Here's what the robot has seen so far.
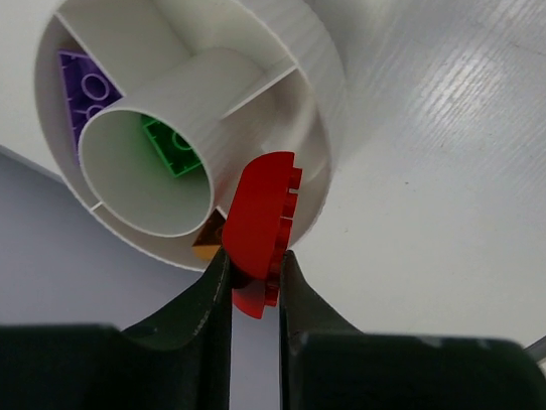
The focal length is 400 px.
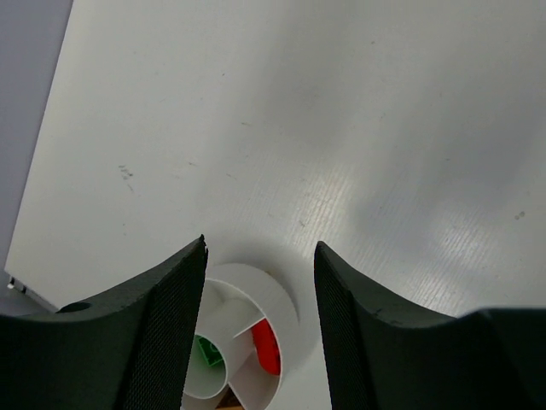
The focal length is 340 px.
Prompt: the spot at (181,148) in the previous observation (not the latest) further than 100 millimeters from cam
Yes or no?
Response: yes

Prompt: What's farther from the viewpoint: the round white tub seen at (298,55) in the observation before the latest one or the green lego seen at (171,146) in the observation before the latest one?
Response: green lego

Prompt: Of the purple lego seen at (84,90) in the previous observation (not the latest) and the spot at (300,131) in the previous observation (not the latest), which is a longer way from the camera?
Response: spot at (300,131) in the previous observation (not the latest)

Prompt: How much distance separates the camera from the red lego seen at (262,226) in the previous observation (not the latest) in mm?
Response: 146

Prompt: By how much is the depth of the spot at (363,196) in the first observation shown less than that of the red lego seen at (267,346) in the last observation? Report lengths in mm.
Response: 62

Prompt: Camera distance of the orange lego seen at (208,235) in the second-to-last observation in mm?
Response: 225

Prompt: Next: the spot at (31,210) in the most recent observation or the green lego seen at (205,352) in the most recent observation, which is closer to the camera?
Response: green lego seen at (205,352) in the most recent observation

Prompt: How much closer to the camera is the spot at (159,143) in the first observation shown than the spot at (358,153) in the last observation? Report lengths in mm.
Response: 153

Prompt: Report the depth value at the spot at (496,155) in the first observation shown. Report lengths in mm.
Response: 237

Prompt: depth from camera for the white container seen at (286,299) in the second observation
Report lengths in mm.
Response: 358

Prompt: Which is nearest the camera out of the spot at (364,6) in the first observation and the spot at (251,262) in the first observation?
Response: spot at (251,262) in the first observation

